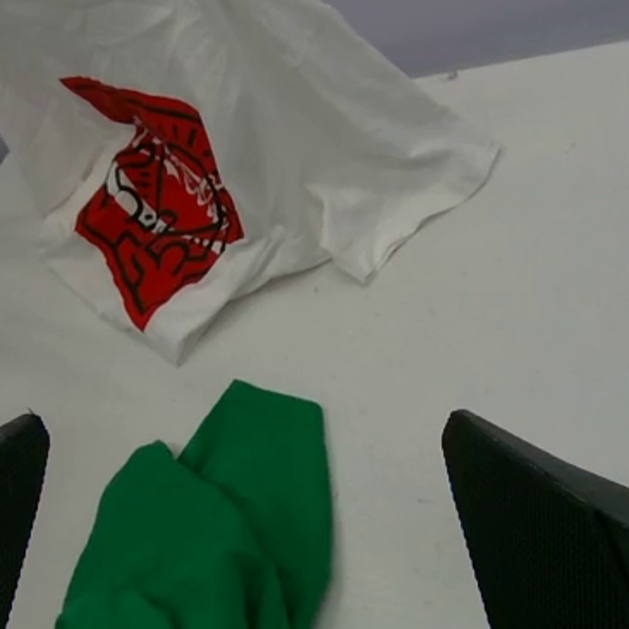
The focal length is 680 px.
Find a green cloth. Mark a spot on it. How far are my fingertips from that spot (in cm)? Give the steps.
Where the fingertips would meet: at (246, 411), depth ~ 14.9 cm
Green cloth: at (201, 573), depth ~ 39.9 cm
Ahead = object depth - fingertip depth = 39.9 - 14.9 = 25.0 cm
Right of the fingertips ~ -2.8 cm
Down from the fingertips ~ 12.6 cm
Distance = sqrt(ahead**2 + right**2 + down**2) = sqrt(25.0**2 + (-2.8)**2 + 12.6**2) = 28.1 cm
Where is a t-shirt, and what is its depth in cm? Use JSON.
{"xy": [210, 138], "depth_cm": 52.1}
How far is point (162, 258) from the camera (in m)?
0.67
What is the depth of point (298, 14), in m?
0.46
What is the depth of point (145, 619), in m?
0.38
